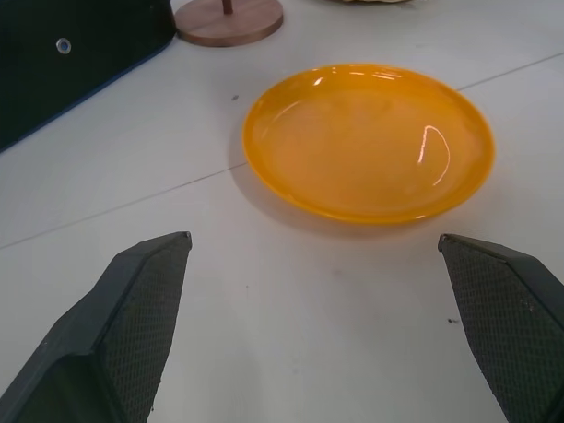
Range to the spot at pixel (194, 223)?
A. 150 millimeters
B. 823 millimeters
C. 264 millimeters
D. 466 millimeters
C.

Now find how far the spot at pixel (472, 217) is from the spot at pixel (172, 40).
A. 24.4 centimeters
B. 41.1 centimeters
B.

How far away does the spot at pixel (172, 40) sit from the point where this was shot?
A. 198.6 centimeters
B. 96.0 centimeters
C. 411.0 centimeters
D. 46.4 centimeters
D.

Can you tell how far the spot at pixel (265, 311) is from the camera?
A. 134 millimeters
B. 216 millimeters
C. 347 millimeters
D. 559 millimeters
B.

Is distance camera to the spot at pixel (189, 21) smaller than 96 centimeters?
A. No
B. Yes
B.

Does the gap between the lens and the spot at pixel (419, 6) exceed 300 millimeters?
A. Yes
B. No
A.

